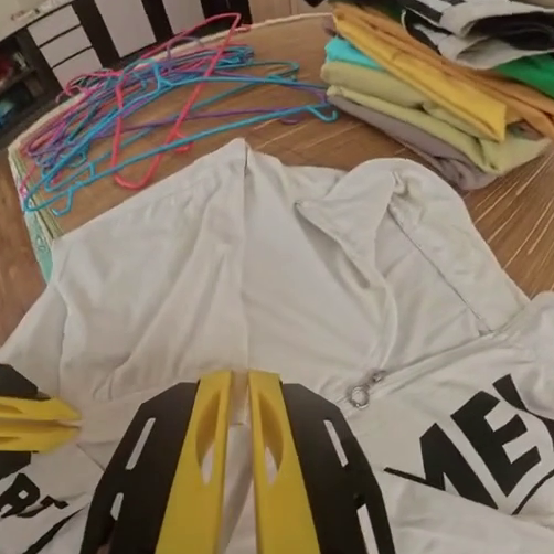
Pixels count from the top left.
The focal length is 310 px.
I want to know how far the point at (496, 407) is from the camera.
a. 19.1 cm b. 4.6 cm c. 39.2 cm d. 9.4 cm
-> a.
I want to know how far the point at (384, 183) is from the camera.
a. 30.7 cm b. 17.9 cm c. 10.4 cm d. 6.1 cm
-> a.
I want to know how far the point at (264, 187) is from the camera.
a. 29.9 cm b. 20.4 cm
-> a.
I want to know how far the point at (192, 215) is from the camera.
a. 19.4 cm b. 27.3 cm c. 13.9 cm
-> b.
